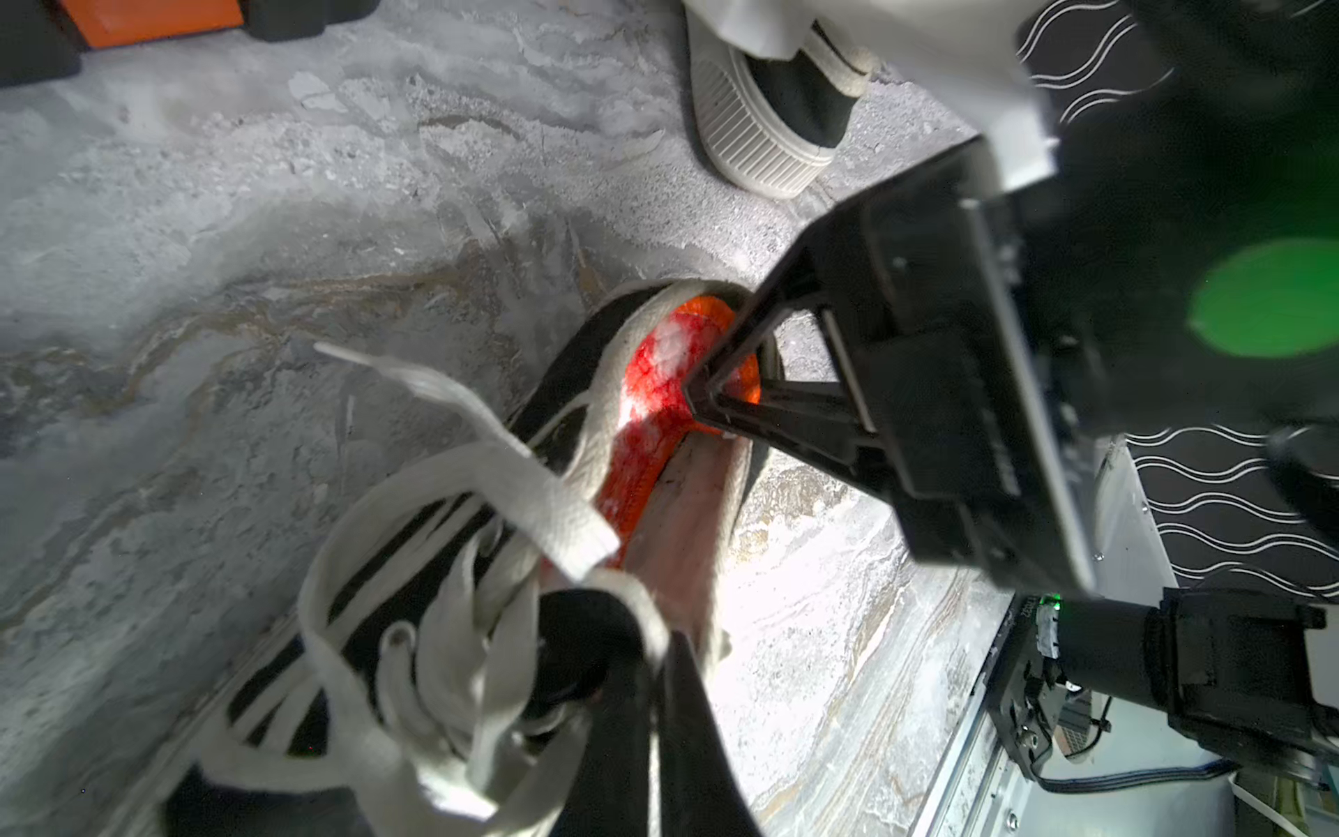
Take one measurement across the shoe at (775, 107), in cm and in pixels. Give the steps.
Actual size ≈ 7.5 cm
Edges: (693, 101), (849, 114)
Size in pixels = √((849 − 693)² + (114 − 101)²) = 157 px
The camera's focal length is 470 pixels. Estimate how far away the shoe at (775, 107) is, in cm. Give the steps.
Depth = focal length × actual size ÷ size in pixels = 470 × 7.5 ÷ 157 = 22.5 cm
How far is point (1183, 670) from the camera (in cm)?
29.4
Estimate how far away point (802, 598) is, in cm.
24.7
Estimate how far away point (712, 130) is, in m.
0.230
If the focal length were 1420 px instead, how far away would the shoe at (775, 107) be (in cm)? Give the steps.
Depth = focal length × actual size ÷ size in pixels = 1420 × 7.5 ÷ 157 = 67.8 cm
